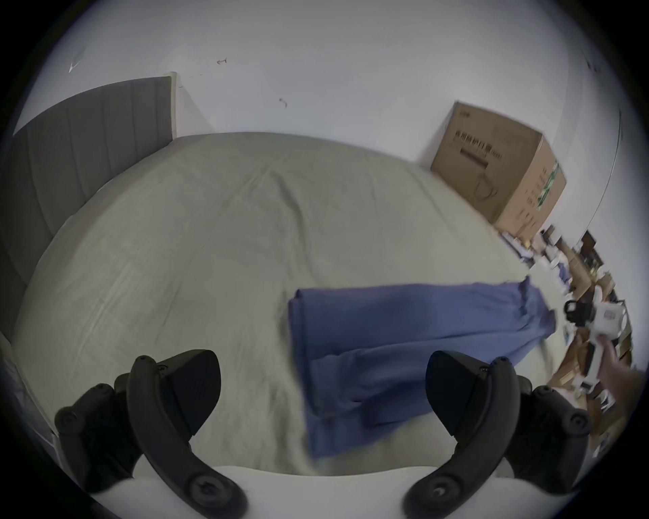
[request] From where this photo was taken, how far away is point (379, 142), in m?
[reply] 0.906 m
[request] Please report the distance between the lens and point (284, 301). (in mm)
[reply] 207 mm
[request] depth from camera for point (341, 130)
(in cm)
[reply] 84.6 cm
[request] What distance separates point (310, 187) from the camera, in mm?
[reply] 407 mm
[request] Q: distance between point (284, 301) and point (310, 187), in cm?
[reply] 28.8 cm
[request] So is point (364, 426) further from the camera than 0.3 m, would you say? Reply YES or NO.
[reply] NO
